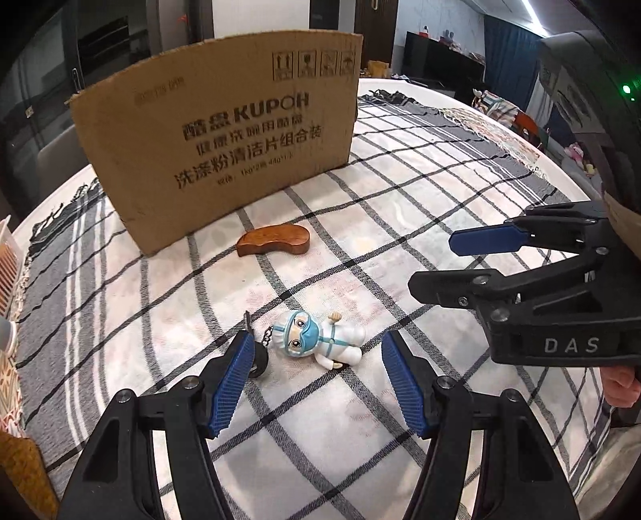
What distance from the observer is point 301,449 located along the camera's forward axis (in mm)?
109

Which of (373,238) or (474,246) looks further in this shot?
(373,238)

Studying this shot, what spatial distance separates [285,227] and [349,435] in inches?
5.94

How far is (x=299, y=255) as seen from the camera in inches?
7.30

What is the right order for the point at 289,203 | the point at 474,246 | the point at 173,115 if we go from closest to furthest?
the point at 173,115 → the point at 474,246 → the point at 289,203

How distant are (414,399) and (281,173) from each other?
20.7cm

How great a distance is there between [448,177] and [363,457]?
30.8 cm

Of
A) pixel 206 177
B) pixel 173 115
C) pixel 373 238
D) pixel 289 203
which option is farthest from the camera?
pixel 289 203

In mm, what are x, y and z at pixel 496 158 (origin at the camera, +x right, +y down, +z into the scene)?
(335, -213, 334)

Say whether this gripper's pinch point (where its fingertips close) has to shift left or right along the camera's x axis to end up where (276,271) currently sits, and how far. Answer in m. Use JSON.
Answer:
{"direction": "left", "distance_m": 0.030}

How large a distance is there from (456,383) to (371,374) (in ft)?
0.237

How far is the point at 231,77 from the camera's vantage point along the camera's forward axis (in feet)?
0.386

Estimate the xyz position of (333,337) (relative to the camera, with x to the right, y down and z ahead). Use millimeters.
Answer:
(8, 35, 128)

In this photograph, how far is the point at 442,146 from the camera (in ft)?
1.059

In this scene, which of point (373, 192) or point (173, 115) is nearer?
point (173, 115)

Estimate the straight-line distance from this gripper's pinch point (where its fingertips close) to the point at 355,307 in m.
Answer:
0.041

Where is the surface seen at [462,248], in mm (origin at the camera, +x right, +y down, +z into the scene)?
(102, -17, 151)

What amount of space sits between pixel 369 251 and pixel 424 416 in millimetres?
142

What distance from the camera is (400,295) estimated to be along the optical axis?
0.167 meters

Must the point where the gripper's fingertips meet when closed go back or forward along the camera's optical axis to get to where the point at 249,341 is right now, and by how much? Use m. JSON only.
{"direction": "back", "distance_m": 0.025}

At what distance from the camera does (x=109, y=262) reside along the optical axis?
17.6cm

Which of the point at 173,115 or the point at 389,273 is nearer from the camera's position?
the point at 173,115

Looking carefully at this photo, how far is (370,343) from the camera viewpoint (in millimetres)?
147

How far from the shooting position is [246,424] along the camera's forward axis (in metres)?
0.116

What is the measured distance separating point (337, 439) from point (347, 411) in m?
0.018

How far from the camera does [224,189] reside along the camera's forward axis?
0.608 feet

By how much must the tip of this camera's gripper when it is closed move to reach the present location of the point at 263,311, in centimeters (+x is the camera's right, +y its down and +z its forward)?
(-3.5, -0.9, 2.7)
